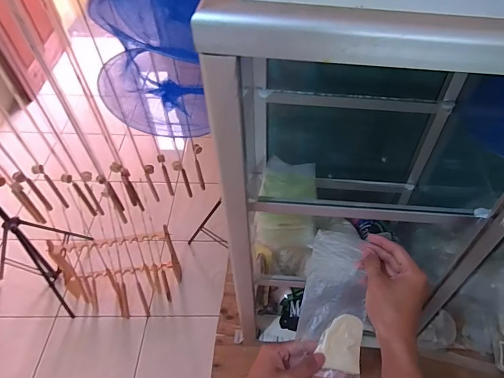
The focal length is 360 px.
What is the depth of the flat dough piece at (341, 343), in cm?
50.0
